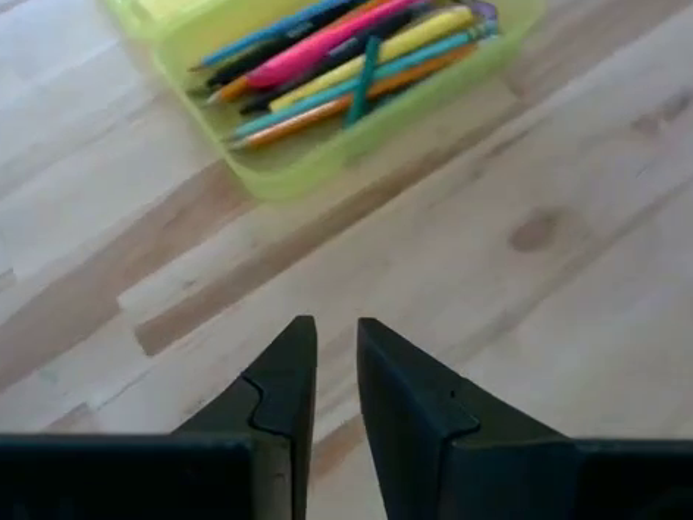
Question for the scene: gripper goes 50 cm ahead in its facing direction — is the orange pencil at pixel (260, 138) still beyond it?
no
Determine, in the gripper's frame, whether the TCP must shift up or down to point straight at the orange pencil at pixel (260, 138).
up
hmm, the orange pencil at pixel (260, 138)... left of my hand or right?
left
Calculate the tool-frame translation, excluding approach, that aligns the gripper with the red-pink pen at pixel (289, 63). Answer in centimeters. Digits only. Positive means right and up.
(-1.7, 7.0)
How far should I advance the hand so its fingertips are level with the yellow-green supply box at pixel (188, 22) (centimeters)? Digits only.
29.1
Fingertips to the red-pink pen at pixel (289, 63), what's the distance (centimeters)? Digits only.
24.8
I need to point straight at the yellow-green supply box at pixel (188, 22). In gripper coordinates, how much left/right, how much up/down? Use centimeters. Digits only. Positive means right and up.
(-9.3, 10.1)
